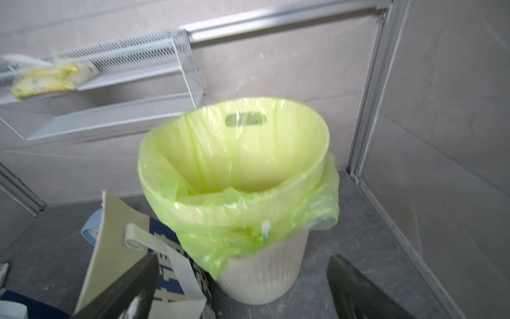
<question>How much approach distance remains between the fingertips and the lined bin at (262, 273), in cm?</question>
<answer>About 9.1 centimeters.</answer>
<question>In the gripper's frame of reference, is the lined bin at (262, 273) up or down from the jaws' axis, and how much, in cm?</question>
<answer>The gripper should go 15.0 centimeters down.</answer>
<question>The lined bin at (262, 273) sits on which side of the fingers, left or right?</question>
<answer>The answer is right.</answer>
